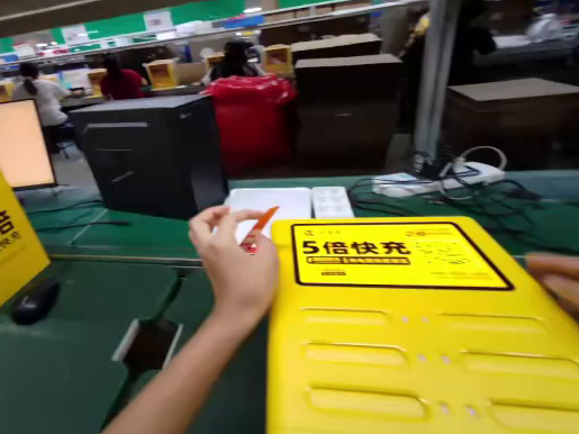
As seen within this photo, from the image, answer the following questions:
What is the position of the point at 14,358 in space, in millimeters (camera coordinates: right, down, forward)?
(-394, 273, 488)

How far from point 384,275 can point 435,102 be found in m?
0.699

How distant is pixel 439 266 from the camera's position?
16.47 inches

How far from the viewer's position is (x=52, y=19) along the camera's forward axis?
0.836m

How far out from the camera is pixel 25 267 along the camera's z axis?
623mm

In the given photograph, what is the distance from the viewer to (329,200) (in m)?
0.881

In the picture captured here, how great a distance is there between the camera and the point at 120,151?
734 mm

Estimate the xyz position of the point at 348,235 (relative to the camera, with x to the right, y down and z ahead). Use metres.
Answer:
(0.062, 0.024, 0.468)

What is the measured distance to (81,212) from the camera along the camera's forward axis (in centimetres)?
87.6

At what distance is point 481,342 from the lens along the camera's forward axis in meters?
0.342

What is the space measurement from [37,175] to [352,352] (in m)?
0.909

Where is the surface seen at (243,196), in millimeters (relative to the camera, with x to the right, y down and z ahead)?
(-126, -75, 973)

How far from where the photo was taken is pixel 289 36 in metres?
3.608

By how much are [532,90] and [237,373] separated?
2703 millimetres

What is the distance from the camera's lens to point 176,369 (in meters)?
0.296

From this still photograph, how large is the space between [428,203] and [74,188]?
1.006 m

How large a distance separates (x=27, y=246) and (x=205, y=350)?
21.43 inches
